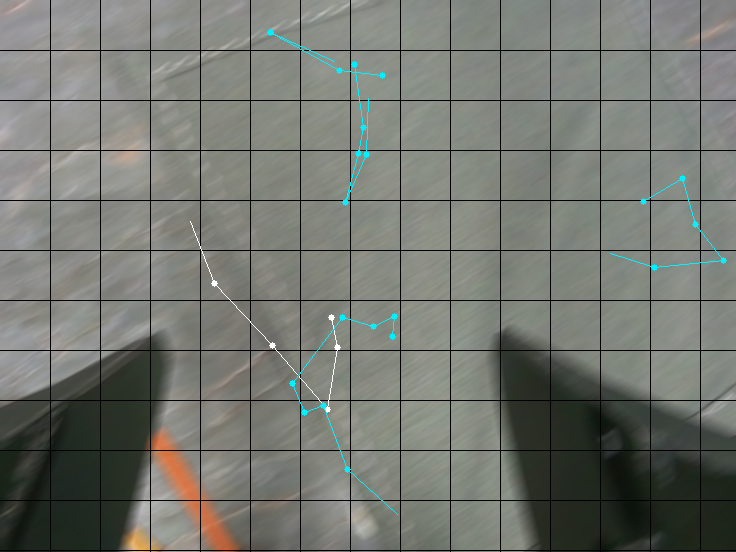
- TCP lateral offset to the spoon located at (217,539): 75 mm left.
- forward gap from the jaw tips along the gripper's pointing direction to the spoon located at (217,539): 26 mm.
